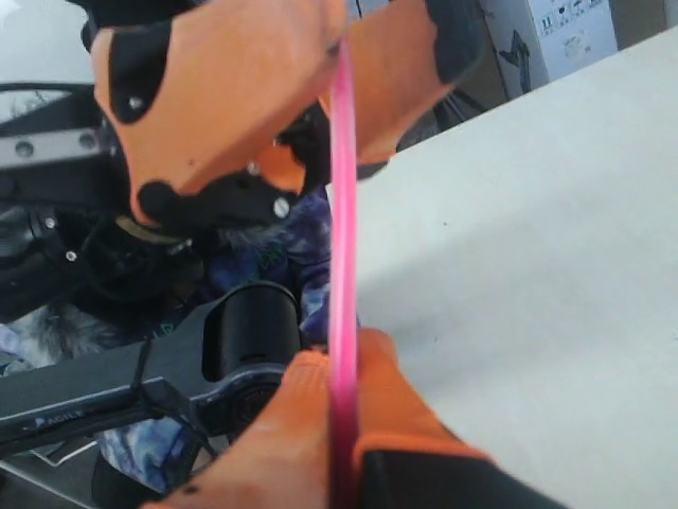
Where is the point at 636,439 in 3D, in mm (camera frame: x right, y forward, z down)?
(209, 369, 144)

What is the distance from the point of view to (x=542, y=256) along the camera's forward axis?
53.0 centimetres

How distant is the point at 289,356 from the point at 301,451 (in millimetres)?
293

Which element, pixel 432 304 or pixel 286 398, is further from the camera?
pixel 432 304

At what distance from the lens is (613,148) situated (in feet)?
2.003

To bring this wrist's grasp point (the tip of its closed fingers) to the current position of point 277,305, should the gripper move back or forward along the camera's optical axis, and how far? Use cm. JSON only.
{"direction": "forward", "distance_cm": 27.4}

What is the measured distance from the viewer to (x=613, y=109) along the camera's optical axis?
0.667m

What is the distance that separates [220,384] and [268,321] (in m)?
0.055

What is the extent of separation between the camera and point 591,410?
39.6 cm

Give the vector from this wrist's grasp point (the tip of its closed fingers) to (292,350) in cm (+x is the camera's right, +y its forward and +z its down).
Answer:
(-3.3, 24.6, 4.9)

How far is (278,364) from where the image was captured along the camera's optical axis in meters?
0.344

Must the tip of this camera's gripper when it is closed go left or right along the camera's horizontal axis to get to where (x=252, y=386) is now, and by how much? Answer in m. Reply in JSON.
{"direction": "left", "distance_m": 0.057}

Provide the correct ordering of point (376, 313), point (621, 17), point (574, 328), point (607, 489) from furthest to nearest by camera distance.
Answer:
1. point (621, 17)
2. point (376, 313)
3. point (574, 328)
4. point (607, 489)

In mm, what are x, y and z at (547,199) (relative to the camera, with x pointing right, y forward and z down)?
(236, 592, -37)

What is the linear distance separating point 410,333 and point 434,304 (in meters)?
0.041

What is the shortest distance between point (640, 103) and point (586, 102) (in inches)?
2.66

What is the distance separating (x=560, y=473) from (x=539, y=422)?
0.041 m

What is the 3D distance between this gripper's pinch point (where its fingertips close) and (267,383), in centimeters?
23.6

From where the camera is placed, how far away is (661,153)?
57.1cm

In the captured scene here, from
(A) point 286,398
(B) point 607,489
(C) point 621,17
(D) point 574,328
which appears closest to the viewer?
(A) point 286,398

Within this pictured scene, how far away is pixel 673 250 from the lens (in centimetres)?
47.2

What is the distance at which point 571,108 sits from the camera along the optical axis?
0.707 metres

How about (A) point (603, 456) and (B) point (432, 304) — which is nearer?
(A) point (603, 456)

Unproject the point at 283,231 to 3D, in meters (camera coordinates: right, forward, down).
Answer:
(-0.082, 0.789, -0.002)

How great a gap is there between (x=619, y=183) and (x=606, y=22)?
2.832 m

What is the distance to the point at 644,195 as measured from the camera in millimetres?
535
